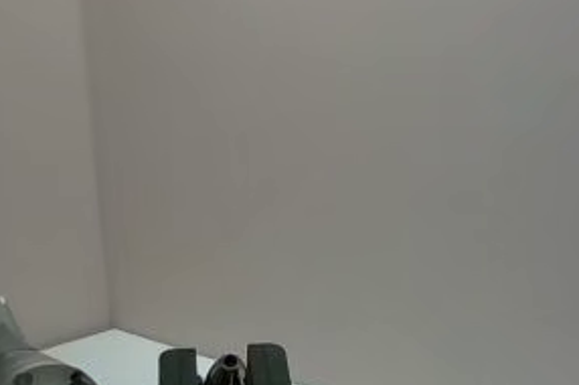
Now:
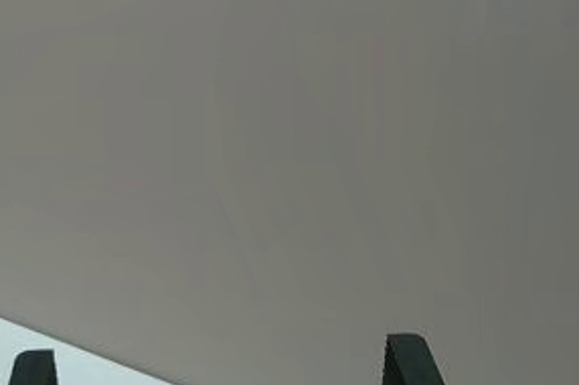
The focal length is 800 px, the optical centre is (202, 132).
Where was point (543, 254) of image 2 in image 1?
out of view
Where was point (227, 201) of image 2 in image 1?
[571, 278]
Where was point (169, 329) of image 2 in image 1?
out of view
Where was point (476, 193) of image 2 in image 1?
out of view
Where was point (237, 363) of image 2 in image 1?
out of view
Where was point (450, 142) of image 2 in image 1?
out of view
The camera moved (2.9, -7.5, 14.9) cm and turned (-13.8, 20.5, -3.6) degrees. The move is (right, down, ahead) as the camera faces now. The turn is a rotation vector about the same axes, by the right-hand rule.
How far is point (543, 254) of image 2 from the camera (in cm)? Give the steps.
Match in image 1: out of view, so can't triangulate
Estimated depth: about 40.1 cm
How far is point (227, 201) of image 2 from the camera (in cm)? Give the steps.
Match in image 1: (571, 278)
Lens distortion: small
Without the rotation = (571, 278) rotated by (13.8, -20.5, 3.6) degrees = (255, 90)
Shift in y = 90 - 201 = -111 px
Pixels from centre = 90 - 132 = -42 px
Depth = (focal length * move down - pixels from centre * move ahead) / shift = (800 * (-7.5) - (-42) * 14.9) / (-111) = (-6000 - (-625.8)) / (-111) = -5374.2 / (-111) = 48.4 cm
